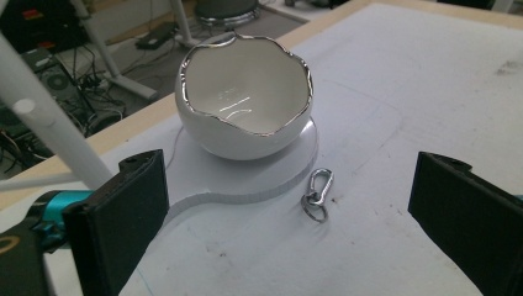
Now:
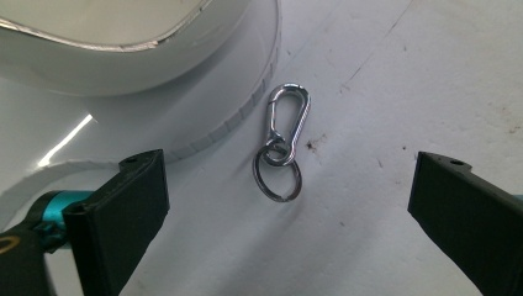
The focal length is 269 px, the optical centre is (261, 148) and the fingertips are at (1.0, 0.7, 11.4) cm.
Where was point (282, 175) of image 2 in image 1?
[317, 212]
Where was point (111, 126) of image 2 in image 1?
[225, 179]
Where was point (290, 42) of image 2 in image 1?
[323, 150]
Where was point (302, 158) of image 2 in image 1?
[329, 206]
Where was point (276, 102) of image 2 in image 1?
[315, 178]
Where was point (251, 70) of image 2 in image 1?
[302, 159]
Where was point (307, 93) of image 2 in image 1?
[332, 172]
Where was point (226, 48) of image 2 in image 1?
[289, 149]
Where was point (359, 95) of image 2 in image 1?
[362, 177]
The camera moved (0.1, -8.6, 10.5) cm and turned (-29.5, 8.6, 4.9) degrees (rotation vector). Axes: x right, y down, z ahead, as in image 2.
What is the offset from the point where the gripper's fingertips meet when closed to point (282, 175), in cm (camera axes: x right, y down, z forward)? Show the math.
Match in image 1: (317, 212)
Lens distortion: small
Without the rotation = (317, 212) rotated by (29.5, -8.6, -4.9) degrees = (275, 67)
Shift in y = 67 − 175 = -108 px
Pixels from centre = 67 − 148 = -81 px
Depth = (focal length × move down − pixels from centre × move ahead) ÷ shift = (269 × (-8.6) − (-81) × 10.5) ÷ (-108) = (-2313.4 − (-850.5)) ÷ (-108) = -1462.9 ÷ (-108) = 13.5 cm
Right of the camera = (x − centre x) × depth ÷ focal length = (282 − 261) × 13.5 ÷ 269 = 1.1 cm
Down from the camera = (y − centre y) × depth ÷ focal length = (175 − 148) × 13.5 ÷ 269 = 1.4 cm
From the fingertips = (right, down, depth) − fingertips = (1.1, 1.4, 13.5) − (1.0, 0.7, 11.4) = (0.1, 0.7, 2.1) cm
Would closing now pinch that exact spot? no
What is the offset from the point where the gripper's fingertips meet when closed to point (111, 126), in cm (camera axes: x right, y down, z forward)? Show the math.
Match in image 1: (225, 179)
Lens distortion: small
Without the rotation = (225, 179) rotated by (29.5, -8.6, -4.9) degrees = (174, 38)
Shift in y = 38 − 126 = -88 px
Pixels from centre = 38 − 148 = -110 px
Depth = (focal length × move down − pixels from centre × move ahead) ÷ shift = (269 × (-8.6) − (-110) × 10.5) ÷ (-88) = (-2313.4 − (-1155)) ÷ (-88) = -1158.4 ÷ (-88) = 13.2 cm
Right of the camera = (x − centre x) × depth ÷ focal length = (111 − 261) × 13.2 ÷ 269 = -7.4 cm
Down from the camera = (y − centre y) × depth ÷ focal length = (126 − 148) × 13.2 ÷ 269 = -1.1 cm
From the fingertips = (right, down, depth) − fingertips = (-7.4, -1.1, 13.2) − (1.0, 0.7, 11.4) = (-8.4, -1.8, 1.8) cm
Would closing now pinch that exact spot? no
